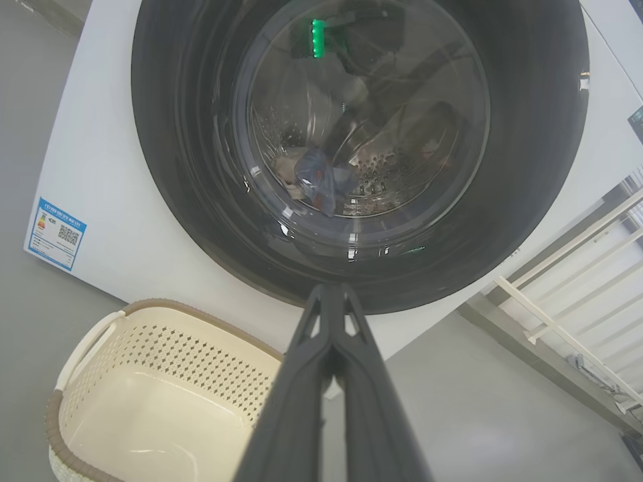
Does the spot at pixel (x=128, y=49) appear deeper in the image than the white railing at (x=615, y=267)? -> no
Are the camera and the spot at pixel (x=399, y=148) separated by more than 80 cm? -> no
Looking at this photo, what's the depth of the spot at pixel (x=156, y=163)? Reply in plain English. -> It's about 37.2 cm away.
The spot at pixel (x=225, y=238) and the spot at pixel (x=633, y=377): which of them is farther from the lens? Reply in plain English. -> That's the spot at pixel (x=633, y=377).
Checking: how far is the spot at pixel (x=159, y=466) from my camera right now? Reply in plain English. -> 43.0 cm, roughly.
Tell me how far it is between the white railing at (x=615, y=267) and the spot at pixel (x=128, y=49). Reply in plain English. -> It's about 187.7 cm.
